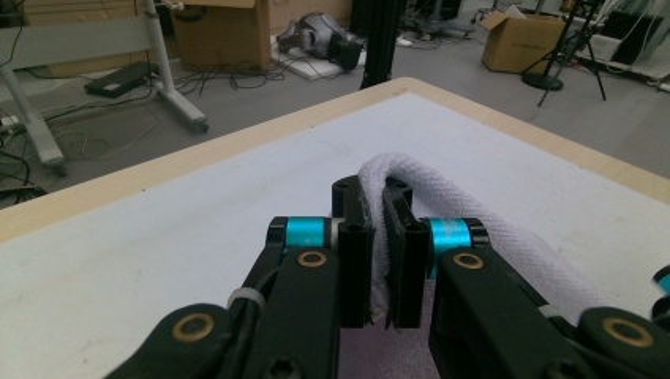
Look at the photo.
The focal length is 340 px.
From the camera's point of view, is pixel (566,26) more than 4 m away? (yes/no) No
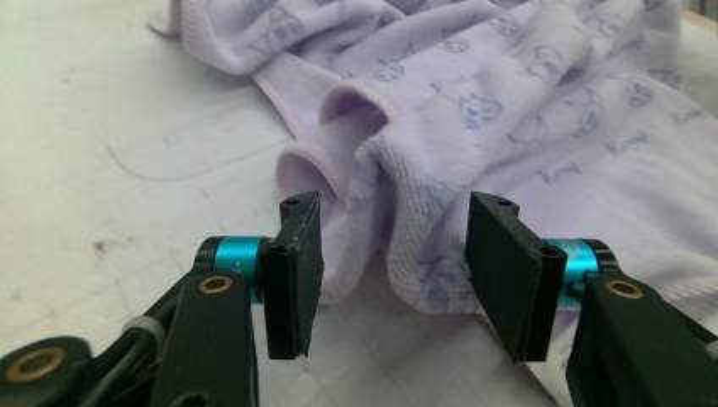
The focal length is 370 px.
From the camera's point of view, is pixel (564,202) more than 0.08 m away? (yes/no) Yes
